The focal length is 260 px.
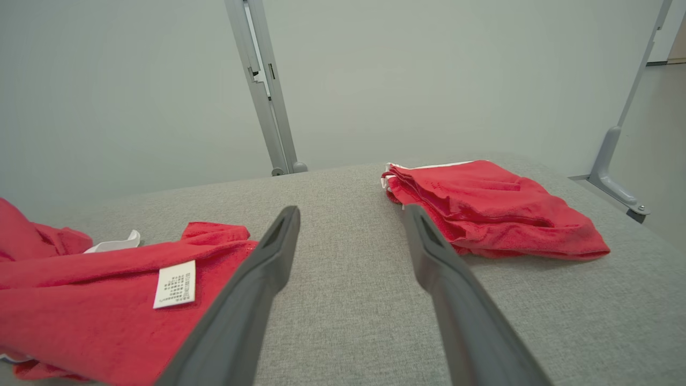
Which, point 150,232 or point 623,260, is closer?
point 623,260

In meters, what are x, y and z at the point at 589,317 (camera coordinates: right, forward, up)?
(0.175, 0.176, -0.088)

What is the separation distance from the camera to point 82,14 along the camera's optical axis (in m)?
0.542

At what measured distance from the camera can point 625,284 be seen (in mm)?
195

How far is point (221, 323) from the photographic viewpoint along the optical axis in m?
0.060

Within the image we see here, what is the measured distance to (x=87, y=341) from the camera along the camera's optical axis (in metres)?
0.157

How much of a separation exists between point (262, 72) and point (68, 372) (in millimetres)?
635

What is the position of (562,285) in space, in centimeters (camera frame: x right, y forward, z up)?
(17.3, 19.9, -7.3)

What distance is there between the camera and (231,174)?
76.0 cm

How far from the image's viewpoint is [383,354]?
171 mm

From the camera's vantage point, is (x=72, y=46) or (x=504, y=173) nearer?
(x=504, y=173)

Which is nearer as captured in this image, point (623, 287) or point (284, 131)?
point (623, 287)

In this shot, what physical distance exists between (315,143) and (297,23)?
0.958 feet

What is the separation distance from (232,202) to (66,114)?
66.3 centimetres

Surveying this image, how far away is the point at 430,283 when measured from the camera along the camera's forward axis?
83 millimetres

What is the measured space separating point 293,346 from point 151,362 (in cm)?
8.7

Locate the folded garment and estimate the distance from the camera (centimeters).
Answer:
(493, 209), 20.7 centimeters

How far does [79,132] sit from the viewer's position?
0.667 meters
